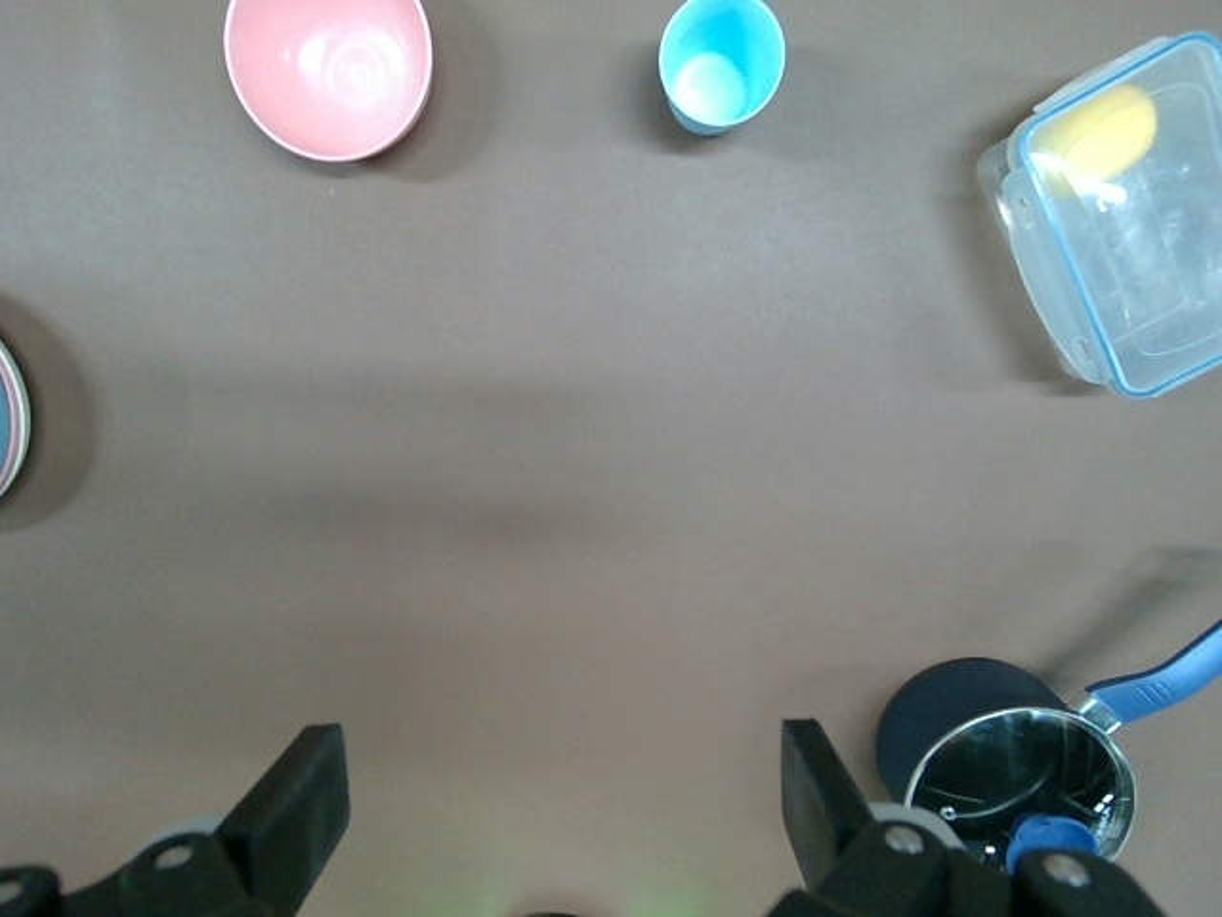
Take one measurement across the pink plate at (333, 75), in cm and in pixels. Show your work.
Actual size ~ 13.6 cm
Edge pixels: (231, 81), (430, 81)
Apparent size = 430 - 231 = 199 px
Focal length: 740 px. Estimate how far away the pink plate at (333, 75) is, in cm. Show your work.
Distance = focal length * actual size / apparent size = 740 * 13.6 / 199 = 50.6 cm
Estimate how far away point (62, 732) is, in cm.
65.1
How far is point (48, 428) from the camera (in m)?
0.591
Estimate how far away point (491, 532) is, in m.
0.600
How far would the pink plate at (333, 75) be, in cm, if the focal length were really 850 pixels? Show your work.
Distance = focal length * actual size / apparent size = 850 * 13.6 / 199 = 58.1 cm
